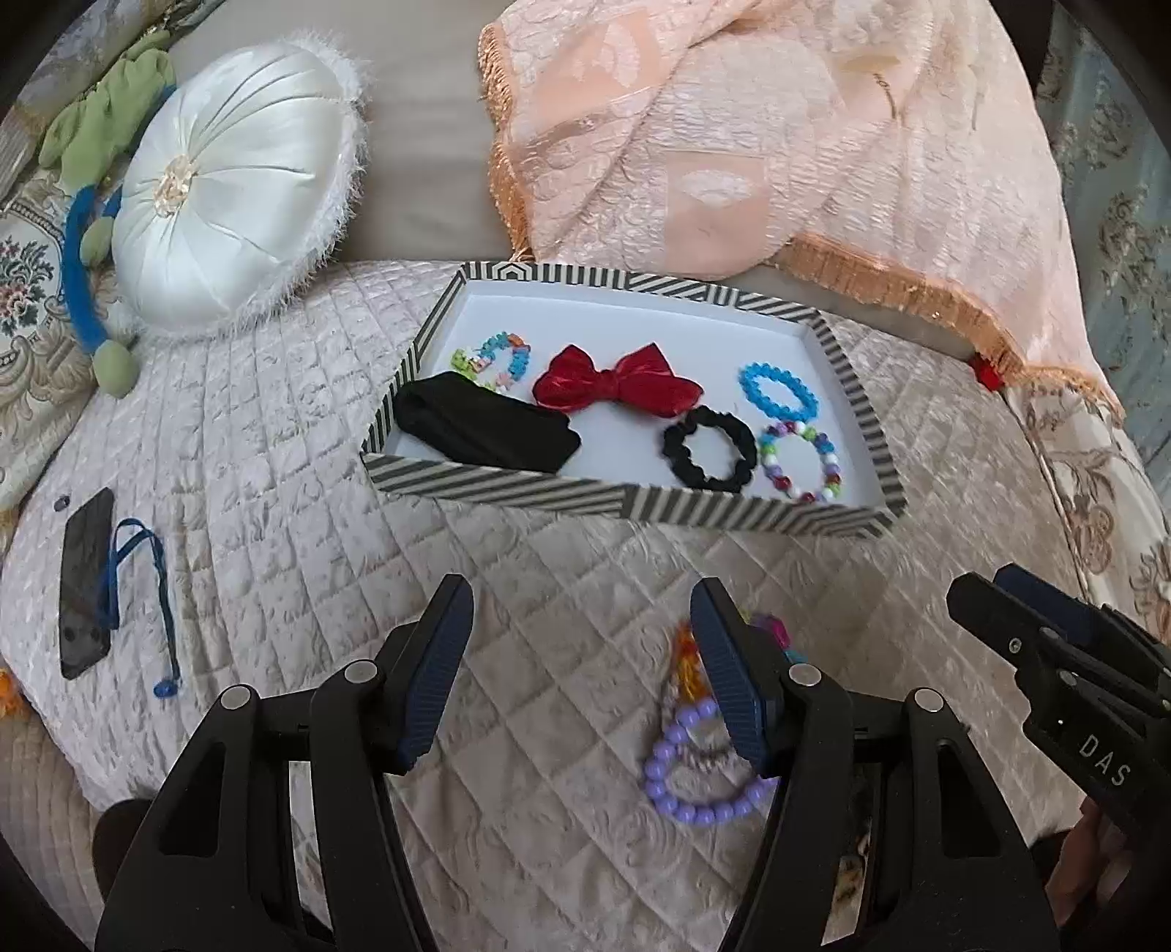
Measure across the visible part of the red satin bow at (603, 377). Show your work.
Real size ≈ 10.0 cm
Edge pixels: (542, 374), (694, 382)
Size in pixels = √((694 - 542)² + (382 - 374)²) = 152 px
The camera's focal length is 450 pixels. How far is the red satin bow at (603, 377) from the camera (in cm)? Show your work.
Distance = focal length × real size / size in pixels = 450 × 10.0 / 152 = 29.6 cm
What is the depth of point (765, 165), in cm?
32.5
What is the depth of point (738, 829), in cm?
15.1
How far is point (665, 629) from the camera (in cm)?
21.8
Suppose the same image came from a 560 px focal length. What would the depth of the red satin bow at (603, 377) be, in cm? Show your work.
Distance = focal length × real size / size in pixels = 560 × 10.0 / 152 = 36.8 cm
